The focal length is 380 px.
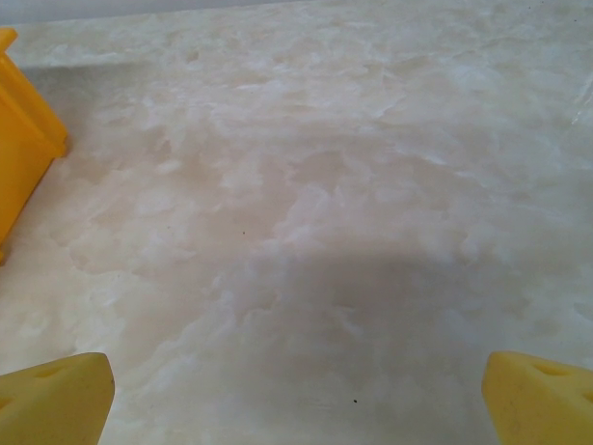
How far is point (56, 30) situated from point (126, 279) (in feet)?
1.069

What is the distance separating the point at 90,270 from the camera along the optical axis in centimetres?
22.0

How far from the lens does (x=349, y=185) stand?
23.6cm

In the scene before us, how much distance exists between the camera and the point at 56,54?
362 mm

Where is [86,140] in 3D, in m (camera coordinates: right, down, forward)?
(-0.160, -0.062, 0.286)

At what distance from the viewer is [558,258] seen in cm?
19.5

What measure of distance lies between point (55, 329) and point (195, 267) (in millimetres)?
80

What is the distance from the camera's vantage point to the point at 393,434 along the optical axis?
0.158 metres

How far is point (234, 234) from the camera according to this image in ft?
0.736

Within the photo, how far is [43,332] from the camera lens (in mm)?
200

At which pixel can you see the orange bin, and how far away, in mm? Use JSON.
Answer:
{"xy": [16, 138], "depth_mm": 240}

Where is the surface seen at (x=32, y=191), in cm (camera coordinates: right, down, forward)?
(-18.3, -2.1, 26.0)

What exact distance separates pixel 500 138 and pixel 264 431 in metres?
0.223

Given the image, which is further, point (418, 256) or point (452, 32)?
point (452, 32)

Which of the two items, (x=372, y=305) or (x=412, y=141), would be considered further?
(x=412, y=141)

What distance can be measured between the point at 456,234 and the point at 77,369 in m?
0.189

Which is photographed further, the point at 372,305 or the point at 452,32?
the point at 452,32

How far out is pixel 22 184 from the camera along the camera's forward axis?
0.248 m
